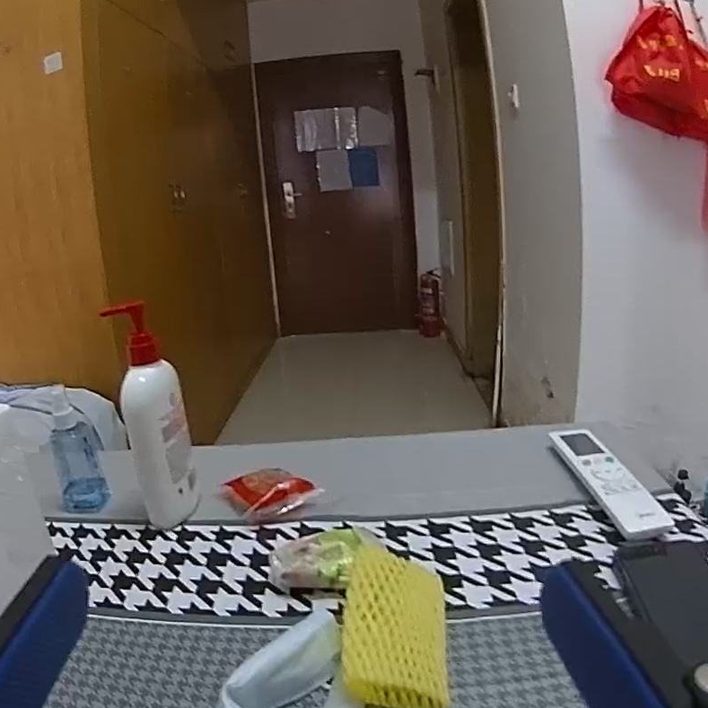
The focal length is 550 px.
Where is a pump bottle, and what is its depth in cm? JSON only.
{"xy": [156, 440], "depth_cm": 44.9}
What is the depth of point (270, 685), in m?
0.272
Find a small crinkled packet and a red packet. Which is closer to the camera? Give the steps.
Small crinkled packet: at (313, 561), depth ~ 37.4 cm
Red packet: at (270, 491), depth ~ 47.9 cm
Depths: 37.4 < 47.9
Answer: small crinkled packet
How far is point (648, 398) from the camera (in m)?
1.313
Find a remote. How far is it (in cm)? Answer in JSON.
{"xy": [609, 480], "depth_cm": 43.9}
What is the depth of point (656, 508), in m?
0.391
